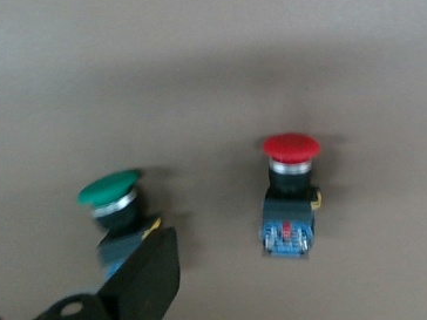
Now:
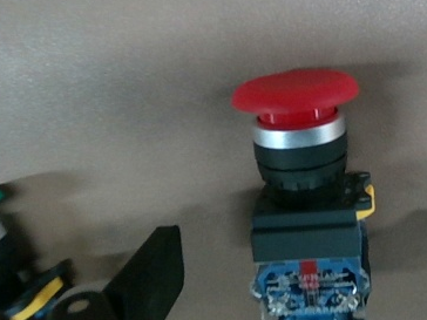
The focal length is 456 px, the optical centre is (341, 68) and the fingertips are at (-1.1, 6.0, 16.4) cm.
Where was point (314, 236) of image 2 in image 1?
[291, 213]
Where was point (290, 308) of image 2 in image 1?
[275, 245]
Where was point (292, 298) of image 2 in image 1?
[277, 240]
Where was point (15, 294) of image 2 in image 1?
[139, 226]
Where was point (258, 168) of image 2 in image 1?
[269, 177]
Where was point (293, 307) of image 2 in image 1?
[277, 245]
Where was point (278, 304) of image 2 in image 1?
[270, 243]
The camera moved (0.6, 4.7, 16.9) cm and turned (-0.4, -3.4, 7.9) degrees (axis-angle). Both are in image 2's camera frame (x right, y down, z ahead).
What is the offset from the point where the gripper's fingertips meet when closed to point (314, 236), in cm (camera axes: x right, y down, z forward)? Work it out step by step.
Match in image 1: (291, 213)
Lens distortion: small
Without the rotation = (291, 213) rotated by (0.4, 3.4, -7.9) degrees = (338, 213)
Parallax in x = 338 - 314 = 24 px
Pixels from centre = 338 - 341 = -3 px
Depth = (focal length * move right - pixels from centre * move ahead) / parallax = (456 * 0.6 - (-3) * 16.9) / 24 = (273.6 - (-50.7)) / 24 = 324.3 / 24 = 13.5 cm
Right of the camera = (x - centre x) * depth / focal length = (314 - 341) * 13.5 / 456 = -0.8 cm
Down from the camera = (y - centre y) * depth / focal length = (236 - 68) * 13.5 / 456 = 5.0 cm
From the fingertips = (right, down, depth) - fingertips = (-0.8, 5.0, 13.5) - (-1.1, 6.0, 16.4) = (0.3, -1.0, -2.9) cm
Would closing now pinch that exact spot? maybe
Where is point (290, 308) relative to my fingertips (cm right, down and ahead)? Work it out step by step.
Match in image 1: (275, 245)
Lens distortion: small
Without the rotation = (275, 245) rotated by (0.4, 3.4, -7.9) degrees = (327, 246)
Parallax in y = 246 - 308 = -62 px
Pixels from centre = 246 - 68 = 178 px
Depth = (focal length * move down - pixels from centre * move ahead) / parallax = (456 * 4.7 - 178 * 16.9) / (-62) = (2143.2 - 3008.2) / (-62) = -865 / (-62) = 14.0 cm
Right of the camera = (x - centre x) * depth / focal length = (290 - 341) * 14.0 / 456 = -1.6 cm
Down from the camera = (y - centre y) * depth / focal length = (308 - 68) * 14.0 / 456 = 7.4 cm
From the fingertips = (right, down, depth) - fingertips = (-1.6, 7.4, 14.0) - (-1.1, 6.0, 16.4) = (-0.5, 1.4, -2.4) cm
Would closing now pinch that exact spot? maybe
